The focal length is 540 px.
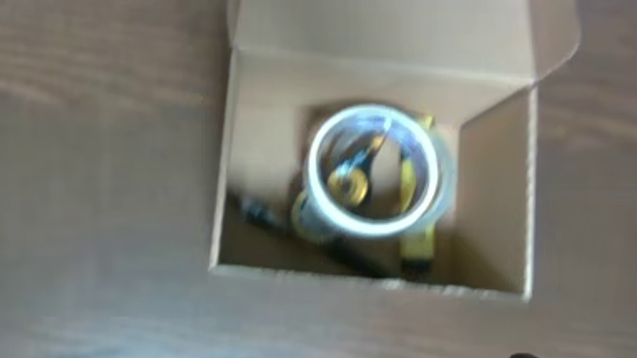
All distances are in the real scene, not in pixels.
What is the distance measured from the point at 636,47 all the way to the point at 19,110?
508 millimetres

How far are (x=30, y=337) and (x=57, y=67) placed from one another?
205mm

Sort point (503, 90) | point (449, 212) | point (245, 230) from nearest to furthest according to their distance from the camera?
1. point (503, 90)
2. point (245, 230)
3. point (449, 212)

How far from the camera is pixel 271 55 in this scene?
0.334 m

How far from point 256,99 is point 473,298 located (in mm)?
226

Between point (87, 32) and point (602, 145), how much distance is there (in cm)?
42.6

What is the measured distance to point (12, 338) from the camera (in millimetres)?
362

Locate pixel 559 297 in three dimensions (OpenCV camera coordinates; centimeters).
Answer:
(18.5, 9.2, 44.6)

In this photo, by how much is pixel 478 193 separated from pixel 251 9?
0.674ft

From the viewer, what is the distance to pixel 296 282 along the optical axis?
408mm

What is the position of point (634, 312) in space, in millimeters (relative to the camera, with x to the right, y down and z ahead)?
(245, 105, 456)

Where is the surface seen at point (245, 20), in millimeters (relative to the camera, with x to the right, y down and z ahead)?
(-46, -97, 330)

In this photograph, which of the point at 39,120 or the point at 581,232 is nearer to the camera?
the point at 39,120

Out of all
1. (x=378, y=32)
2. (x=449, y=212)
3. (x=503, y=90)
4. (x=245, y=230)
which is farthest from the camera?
(x=449, y=212)

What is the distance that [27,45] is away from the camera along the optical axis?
1.302ft

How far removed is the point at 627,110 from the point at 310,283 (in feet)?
0.990

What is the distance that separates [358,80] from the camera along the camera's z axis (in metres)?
0.369

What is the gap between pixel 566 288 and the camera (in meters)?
0.448

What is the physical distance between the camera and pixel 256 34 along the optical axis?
0.330 m

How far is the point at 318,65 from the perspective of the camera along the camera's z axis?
0.346m

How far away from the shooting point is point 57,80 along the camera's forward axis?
0.397 m

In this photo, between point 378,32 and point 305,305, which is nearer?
point 378,32

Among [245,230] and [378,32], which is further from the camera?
[245,230]
